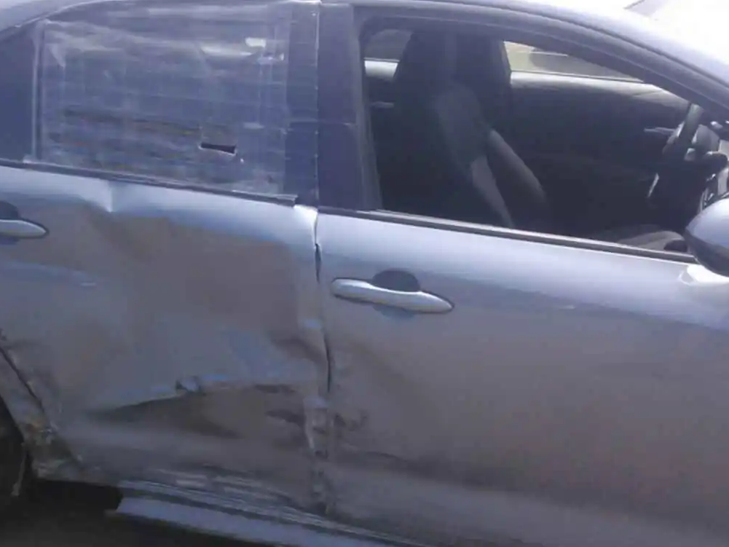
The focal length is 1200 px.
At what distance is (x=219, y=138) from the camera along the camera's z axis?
2940 mm

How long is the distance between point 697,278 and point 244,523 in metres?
1.26

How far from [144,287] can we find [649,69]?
4.25ft

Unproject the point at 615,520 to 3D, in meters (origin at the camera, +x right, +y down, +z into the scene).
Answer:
(0.57, 0.56, 2.75)

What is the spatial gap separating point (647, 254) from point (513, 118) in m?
1.24

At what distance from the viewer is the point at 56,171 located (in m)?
3.02

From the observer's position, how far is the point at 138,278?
2.95 m

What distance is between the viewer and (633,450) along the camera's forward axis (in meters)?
2.67

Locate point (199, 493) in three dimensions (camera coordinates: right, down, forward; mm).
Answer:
(-425, 568, 3078)

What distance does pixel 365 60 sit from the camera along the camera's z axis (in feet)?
9.55

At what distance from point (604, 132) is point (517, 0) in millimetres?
1240

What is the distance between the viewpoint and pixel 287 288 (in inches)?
111

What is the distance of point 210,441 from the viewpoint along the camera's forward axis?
119 inches

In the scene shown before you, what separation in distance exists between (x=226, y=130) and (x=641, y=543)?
1.38 m

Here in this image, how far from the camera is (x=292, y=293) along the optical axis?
281 cm

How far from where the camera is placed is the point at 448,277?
2.71m

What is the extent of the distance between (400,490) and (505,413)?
35 cm

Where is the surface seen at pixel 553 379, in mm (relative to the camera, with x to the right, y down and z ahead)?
(415, 235, 2670)
